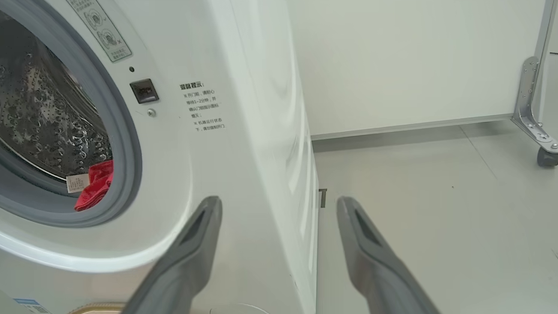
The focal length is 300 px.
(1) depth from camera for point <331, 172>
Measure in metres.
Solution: 0.855 metres.
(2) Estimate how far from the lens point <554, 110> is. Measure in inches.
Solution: 34.3 inches.
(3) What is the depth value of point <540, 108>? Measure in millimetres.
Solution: 786 millimetres.
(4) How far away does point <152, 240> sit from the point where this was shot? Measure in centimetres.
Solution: 37.1 centimetres.
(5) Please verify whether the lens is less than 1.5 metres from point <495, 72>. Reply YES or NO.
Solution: YES.
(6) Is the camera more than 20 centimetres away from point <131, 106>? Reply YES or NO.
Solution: YES.
